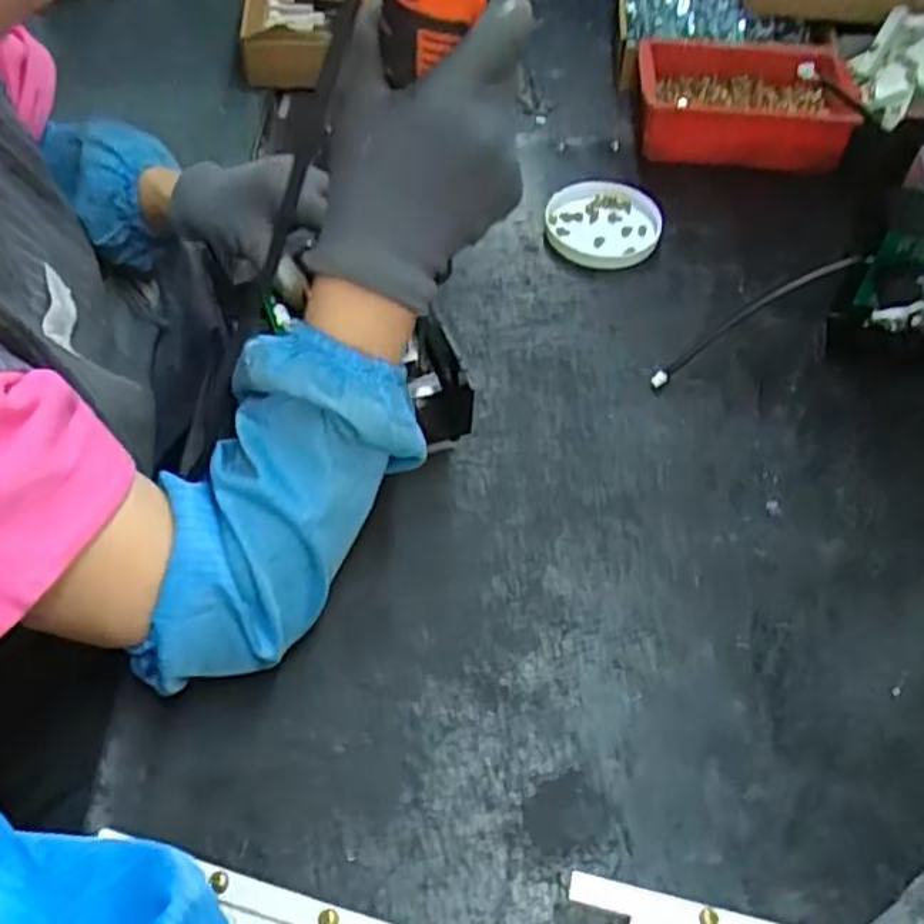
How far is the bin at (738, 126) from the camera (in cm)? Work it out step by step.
Edge pixels: (639, 112), (860, 119)
True span ~ 22.0 cm
Apparent span = sqrt((860 - 639)**2 + (119 - 112)**2) = 221 px
Focal length ~ 880 px
Distance = focal length * true span / apparent span = 880 * 22.0 / 221 = 87.6 cm
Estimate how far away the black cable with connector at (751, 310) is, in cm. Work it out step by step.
Edge pixels: (650, 383), (851, 255)
True span ~ 18.0 cm
Apparent span = sqrt((851 - 650)**2 + (383 - 255)**2) = 238 px
Distance = focal length * true span / apparent span = 880 * 18.0 / 238 = 66.6 cm
